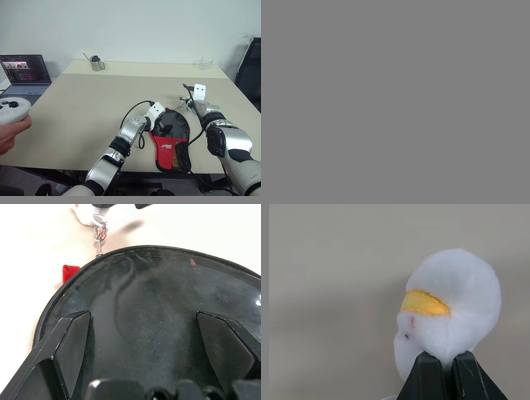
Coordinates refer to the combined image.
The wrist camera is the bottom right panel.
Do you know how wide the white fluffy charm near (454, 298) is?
Something like 4.3 cm.
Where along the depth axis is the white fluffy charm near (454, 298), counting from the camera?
Roughly 8.6 cm.
